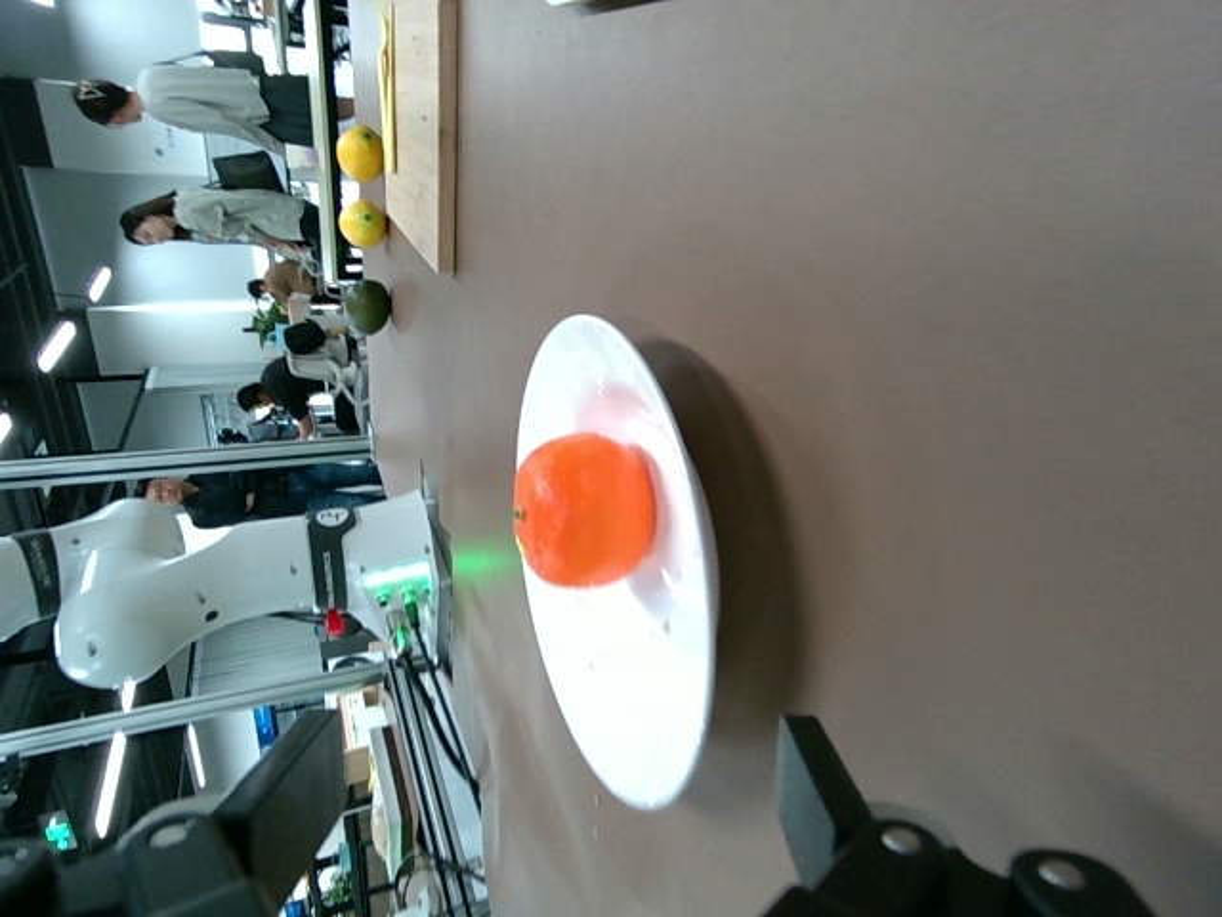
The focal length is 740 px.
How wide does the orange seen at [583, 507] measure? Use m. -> 0.064 m
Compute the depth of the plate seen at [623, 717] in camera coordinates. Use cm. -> 34.7 cm
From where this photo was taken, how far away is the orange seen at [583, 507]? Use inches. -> 12.5 in
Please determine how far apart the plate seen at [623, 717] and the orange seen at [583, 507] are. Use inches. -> 4.2 in
